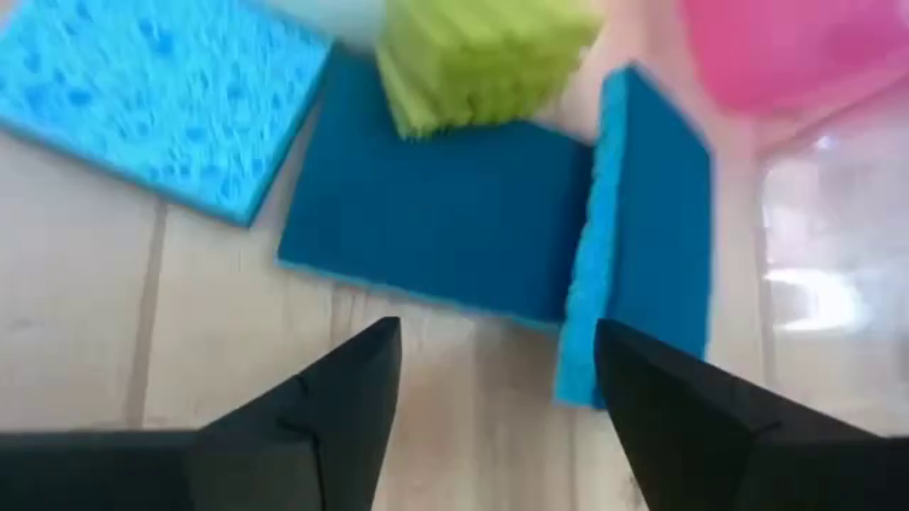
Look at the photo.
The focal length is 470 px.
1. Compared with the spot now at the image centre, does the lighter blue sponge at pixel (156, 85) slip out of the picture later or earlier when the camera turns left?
later
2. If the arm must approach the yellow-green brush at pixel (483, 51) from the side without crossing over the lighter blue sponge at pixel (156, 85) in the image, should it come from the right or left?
right
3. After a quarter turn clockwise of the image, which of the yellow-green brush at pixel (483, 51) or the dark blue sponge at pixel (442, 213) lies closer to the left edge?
the dark blue sponge
